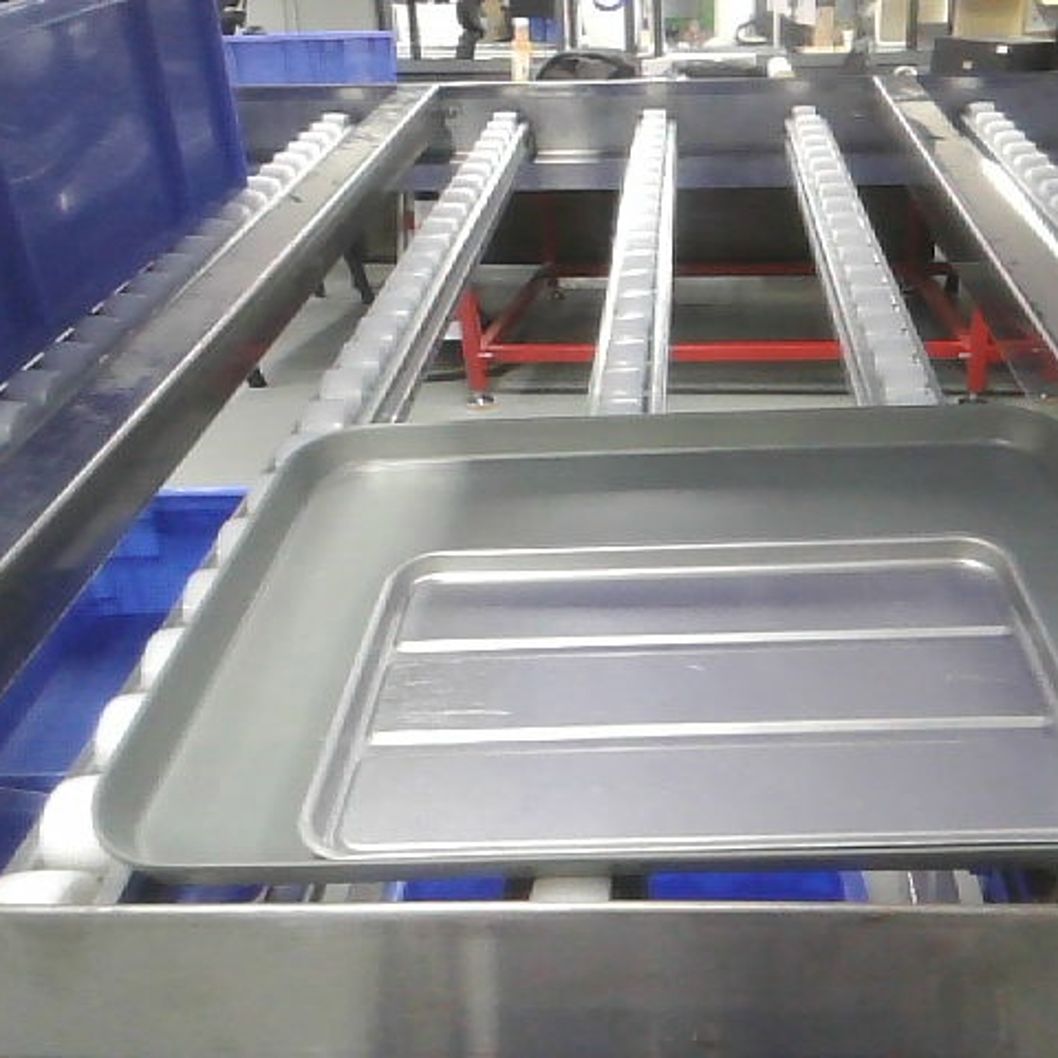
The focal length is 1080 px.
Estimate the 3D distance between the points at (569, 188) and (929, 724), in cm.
88.4
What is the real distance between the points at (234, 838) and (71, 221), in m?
0.46
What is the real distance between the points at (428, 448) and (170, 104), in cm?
40.1
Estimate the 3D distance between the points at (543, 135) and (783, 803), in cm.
94.6
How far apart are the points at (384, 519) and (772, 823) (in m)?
0.23
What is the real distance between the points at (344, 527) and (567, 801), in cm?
19.0
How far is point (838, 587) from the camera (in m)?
0.40
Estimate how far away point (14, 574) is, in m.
0.39
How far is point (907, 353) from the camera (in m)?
0.60
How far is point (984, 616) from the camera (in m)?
0.39
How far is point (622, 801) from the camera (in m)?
0.32
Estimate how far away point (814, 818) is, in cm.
31.5
